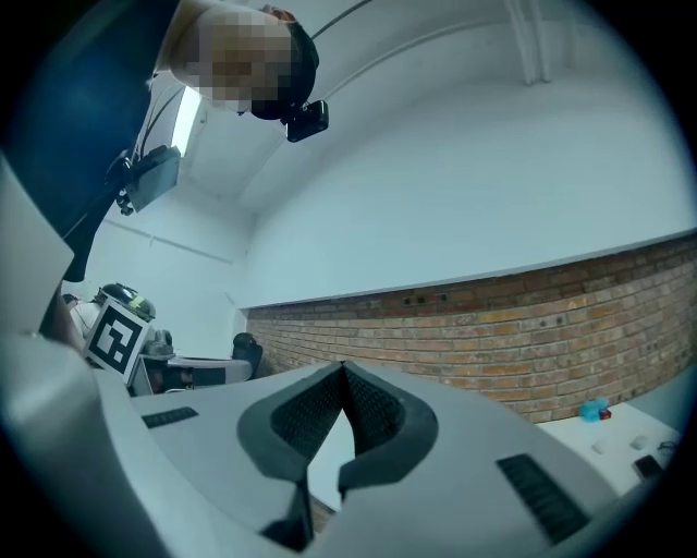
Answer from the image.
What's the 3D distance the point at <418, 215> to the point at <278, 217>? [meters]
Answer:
1.76
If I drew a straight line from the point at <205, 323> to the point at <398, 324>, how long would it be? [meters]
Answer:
2.38
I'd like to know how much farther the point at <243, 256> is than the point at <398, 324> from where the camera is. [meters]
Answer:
1.51
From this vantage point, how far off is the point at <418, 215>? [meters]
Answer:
0.77
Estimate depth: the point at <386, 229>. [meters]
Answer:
0.88
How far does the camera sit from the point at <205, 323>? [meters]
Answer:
1.79
